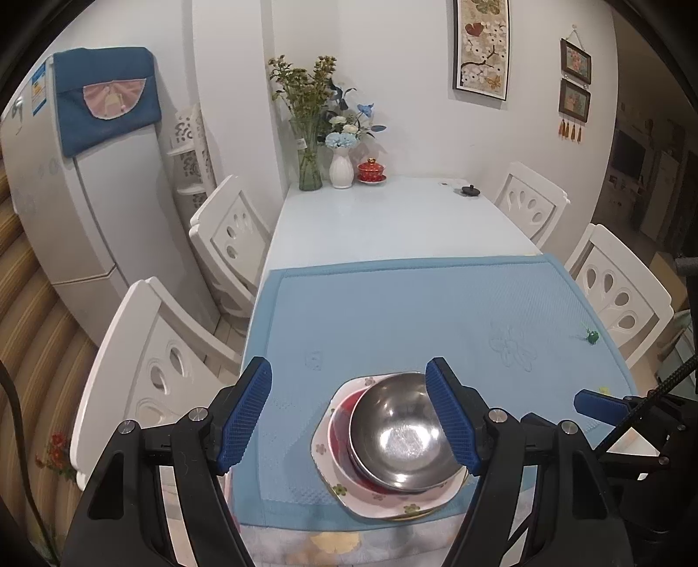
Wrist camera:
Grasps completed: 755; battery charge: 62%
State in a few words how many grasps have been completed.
755 grasps
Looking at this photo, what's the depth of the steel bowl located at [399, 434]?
233 mm
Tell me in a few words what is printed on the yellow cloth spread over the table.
The cloth is blue, not yellow.
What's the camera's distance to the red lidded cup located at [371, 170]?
949 mm
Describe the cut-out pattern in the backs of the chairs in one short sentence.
The chair backs have rounded, petal-like openings cut through them.
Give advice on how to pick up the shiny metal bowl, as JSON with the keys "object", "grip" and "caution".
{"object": "metal bowl", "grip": "pinch the rim with one finger inside and one outside", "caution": "lift straight up so the dishes beneath it do not shift"}
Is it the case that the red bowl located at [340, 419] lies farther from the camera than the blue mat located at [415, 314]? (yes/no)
no
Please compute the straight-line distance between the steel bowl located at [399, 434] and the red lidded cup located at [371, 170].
935 mm
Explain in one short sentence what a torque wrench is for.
A torque wrench tightens bolts or nuts to a chosen torque so they are neither too loose nor too tight.
